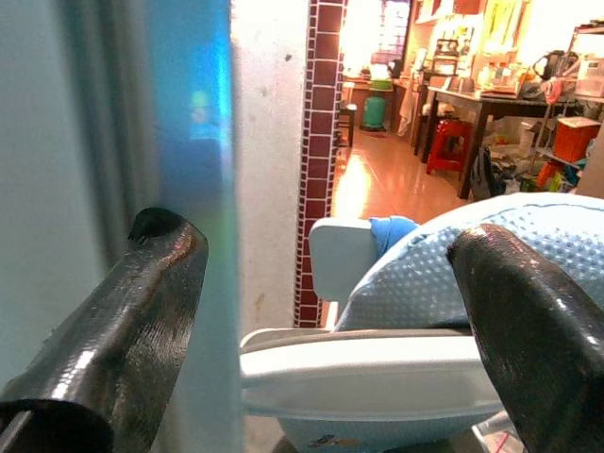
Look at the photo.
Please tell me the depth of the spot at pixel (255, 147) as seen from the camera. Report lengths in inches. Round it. 34 inches
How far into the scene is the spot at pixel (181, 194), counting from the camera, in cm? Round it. 10 centimetres
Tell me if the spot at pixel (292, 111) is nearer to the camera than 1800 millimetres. Yep
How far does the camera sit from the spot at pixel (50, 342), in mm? 58 millimetres
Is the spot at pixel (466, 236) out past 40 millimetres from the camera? Yep
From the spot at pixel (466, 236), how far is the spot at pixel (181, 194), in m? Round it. 0.07 metres
